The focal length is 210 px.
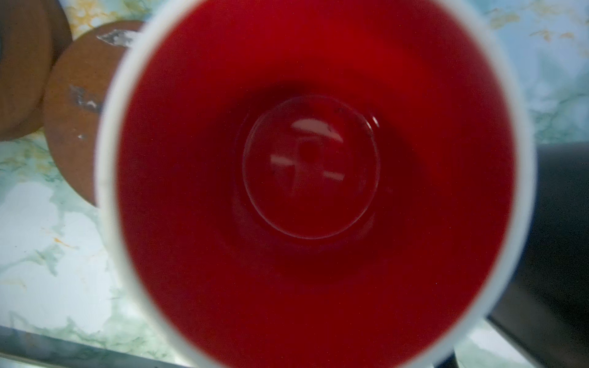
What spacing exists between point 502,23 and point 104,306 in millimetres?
322

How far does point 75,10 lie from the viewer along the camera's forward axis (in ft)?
0.414

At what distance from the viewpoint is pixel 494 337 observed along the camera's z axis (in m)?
0.152

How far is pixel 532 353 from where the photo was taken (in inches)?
2.69

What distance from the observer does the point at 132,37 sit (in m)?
0.117

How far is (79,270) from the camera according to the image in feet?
0.461

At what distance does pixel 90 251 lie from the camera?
14.0 centimetres

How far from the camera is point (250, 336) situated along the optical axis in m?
0.061

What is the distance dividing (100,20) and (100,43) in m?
0.024

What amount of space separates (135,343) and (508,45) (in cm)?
31.9

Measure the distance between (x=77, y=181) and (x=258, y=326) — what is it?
0.145m

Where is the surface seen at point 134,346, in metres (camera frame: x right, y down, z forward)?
(-0.126, 0.112, 0.146)

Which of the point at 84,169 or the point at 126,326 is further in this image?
the point at 126,326

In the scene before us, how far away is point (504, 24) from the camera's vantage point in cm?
13.3

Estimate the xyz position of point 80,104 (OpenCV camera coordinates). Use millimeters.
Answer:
(-134, -40, 120)

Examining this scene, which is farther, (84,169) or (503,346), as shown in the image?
(503,346)

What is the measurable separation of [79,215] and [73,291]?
50 millimetres

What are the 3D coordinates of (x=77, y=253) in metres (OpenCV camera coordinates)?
(-0.159, 0.048, 0.139)

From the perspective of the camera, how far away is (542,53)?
0.135m

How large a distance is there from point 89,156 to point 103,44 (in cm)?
6.1
